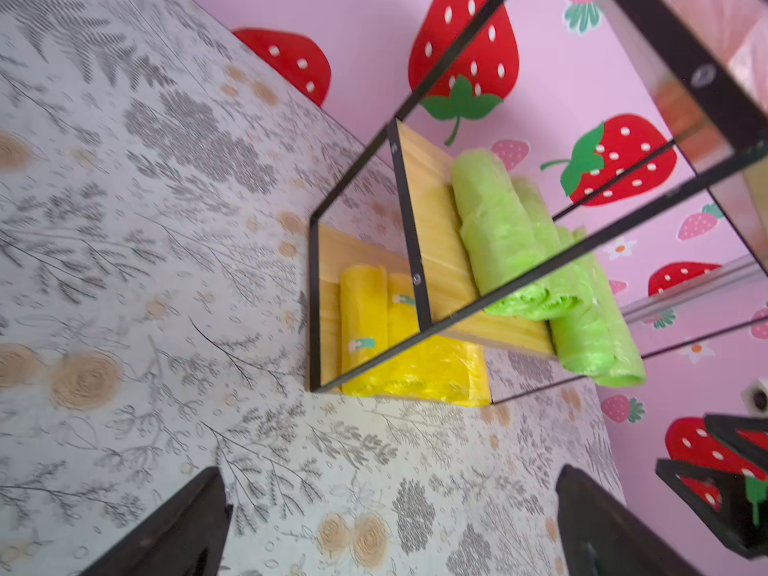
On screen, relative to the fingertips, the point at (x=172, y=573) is lower.
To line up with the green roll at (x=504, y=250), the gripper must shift right.
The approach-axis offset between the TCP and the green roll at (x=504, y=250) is 7.0 inches.
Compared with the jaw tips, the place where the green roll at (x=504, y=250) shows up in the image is higher.
